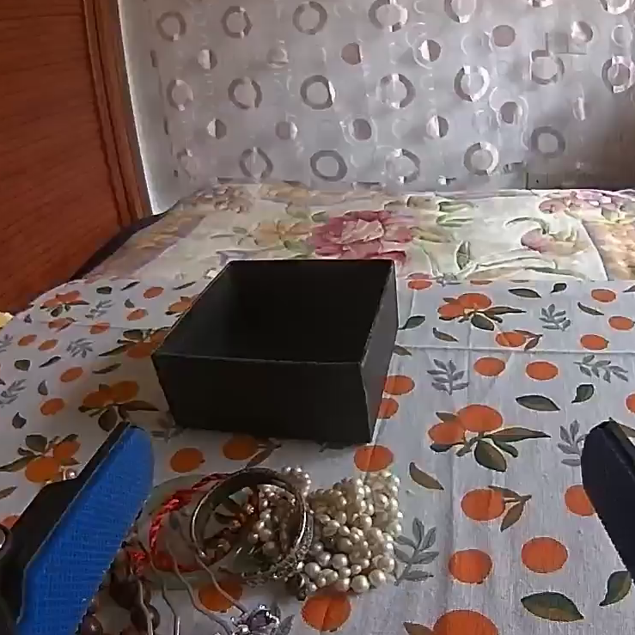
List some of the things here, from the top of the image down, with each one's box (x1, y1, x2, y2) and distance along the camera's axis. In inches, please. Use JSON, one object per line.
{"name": "black box", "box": [152, 259, 398, 443], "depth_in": 15.3}
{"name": "silver bangle", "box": [189, 467, 314, 584], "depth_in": 8.2}
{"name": "pearl necklace", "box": [284, 467, 403, 599], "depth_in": 8.8}
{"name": "red string bracelet", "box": [129, 473, 229, 576], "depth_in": 8.6}

